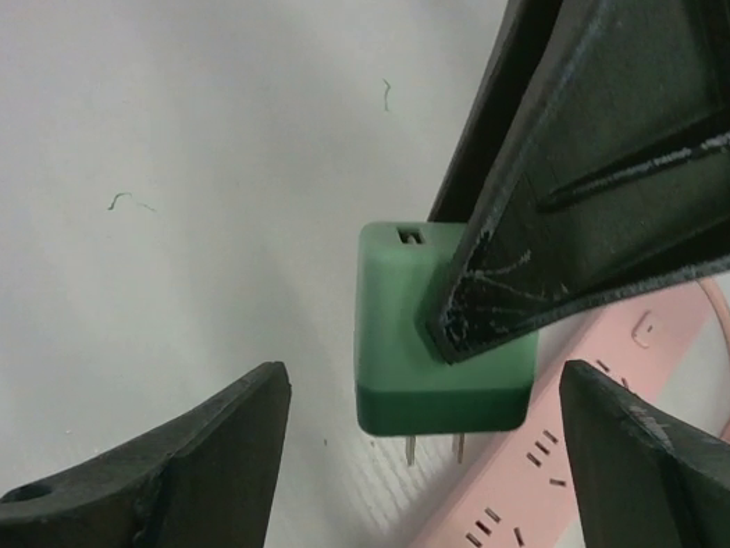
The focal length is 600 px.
**Of pixel (519, 383) and pixel (390, 146), which is a longer way from the camera? Tell me briefly.**
The more distant is pixel (390, 146).

**Pixel (725, 212) from pixel (519, 383), distance? (in m) No need to be exact. Tell me briefly.**
Roughly 0.05 metres.

**Estimate depth: pixel (309, 234). (in m) No need to be exact. Tell me briefly.**
Its depth is about 0.28 metres.

**Is pixel (542, 125) less than 0.04 metres from the camera? Yes or no?**
no

**Tell me if pixel (483, 178) is nearer to the camera than 0.06 metres. Yes or no?**
no

